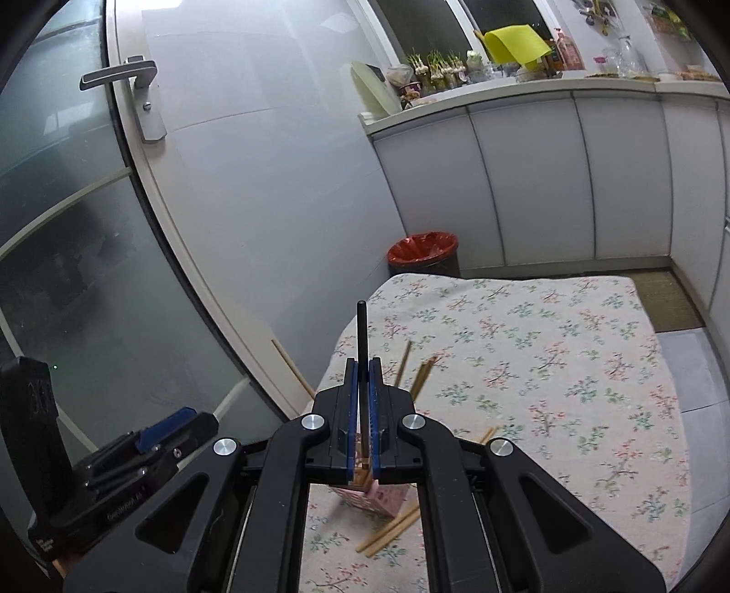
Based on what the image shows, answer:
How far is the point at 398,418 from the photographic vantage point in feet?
0.28

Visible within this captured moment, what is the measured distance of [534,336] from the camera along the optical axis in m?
0.41

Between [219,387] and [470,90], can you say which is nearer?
[219,387]

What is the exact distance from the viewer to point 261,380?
1.369 feet

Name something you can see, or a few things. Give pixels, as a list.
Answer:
- thin black round-tipped chopstick [362,338]

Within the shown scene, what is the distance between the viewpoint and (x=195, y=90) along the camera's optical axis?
0.40 metres

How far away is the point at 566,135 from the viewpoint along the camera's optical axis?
64.6cm

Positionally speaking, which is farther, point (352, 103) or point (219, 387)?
point (352, 103)

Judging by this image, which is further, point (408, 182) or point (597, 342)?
point (408, 182)

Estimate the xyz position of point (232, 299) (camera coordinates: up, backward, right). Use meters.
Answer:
(-0.001, -0.385, -0.196)

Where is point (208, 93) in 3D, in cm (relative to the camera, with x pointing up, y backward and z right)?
(46.1, -43.2, -35.2)

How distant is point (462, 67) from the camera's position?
105.5cm

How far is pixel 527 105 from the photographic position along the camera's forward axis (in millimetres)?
655

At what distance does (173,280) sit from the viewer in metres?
0.32

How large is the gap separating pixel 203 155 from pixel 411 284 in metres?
0.55

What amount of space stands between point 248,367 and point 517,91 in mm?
1066

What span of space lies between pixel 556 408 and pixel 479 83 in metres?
1.53

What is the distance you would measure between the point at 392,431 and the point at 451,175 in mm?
1046
